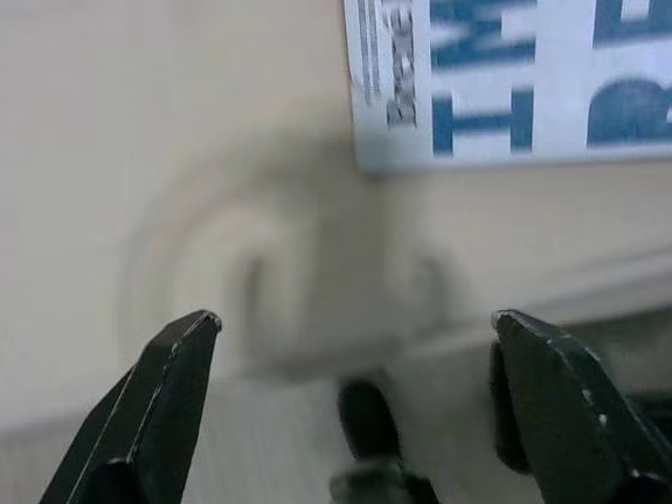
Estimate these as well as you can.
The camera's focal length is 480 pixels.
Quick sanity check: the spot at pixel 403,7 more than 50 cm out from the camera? no
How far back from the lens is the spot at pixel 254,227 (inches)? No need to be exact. It's 9 in away.
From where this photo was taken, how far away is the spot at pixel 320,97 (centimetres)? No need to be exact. 22 cm from the camera.
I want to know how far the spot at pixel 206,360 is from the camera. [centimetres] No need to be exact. Maybe 10 cm.
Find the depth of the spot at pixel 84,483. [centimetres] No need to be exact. Around 6 cm.
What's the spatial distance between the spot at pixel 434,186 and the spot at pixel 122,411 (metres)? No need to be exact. It comes to 0.17 m.
